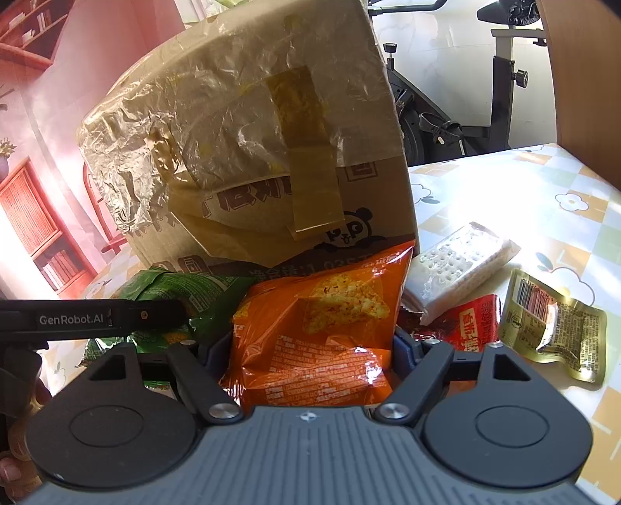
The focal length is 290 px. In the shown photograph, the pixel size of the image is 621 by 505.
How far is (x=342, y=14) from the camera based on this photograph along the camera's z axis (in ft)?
0.400

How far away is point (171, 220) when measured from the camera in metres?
0.241

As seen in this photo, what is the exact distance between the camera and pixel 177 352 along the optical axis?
3.26 inches

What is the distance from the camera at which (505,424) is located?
0.043 m

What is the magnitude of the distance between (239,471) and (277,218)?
0.190 metres

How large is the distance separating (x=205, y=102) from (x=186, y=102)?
0.017 metres

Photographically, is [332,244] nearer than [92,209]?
Yes

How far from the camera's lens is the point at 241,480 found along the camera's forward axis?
0.037 m

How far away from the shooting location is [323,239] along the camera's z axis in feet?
0.719

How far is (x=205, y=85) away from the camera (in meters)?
0.162

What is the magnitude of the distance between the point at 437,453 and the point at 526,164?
411 mm

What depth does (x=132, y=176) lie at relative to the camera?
219 millimetres

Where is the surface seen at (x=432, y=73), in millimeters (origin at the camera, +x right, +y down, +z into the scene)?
(562, -825, 1034)

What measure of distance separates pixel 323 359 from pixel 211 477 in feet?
0.235

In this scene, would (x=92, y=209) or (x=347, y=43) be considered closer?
(x=347, y=43)

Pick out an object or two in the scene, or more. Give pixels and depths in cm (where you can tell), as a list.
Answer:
- cracker pack (458, 268): 18.2 cm
- red packet (470, 326): 15.1 cm
- box (252, 136): 18.0 cm
- orange chip bag (322, 330): 11.3 cm
- exercise bike (501, 103): 62.6 cm
- green bag (175, 288)

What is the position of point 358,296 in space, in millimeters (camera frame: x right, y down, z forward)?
(21, 16, 117)

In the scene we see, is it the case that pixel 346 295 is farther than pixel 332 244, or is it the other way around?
pixel 332 244
